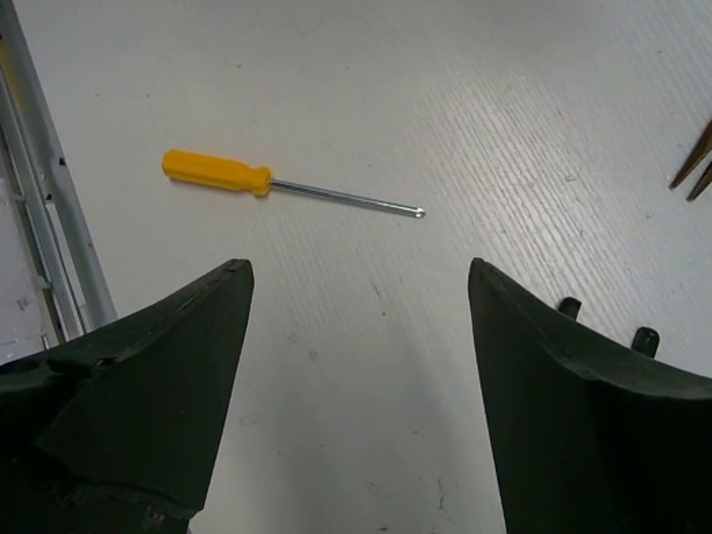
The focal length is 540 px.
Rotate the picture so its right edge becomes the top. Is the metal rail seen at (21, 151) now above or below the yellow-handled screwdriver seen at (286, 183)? below
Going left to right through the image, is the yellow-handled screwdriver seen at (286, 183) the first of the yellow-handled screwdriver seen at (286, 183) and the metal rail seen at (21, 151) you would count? no
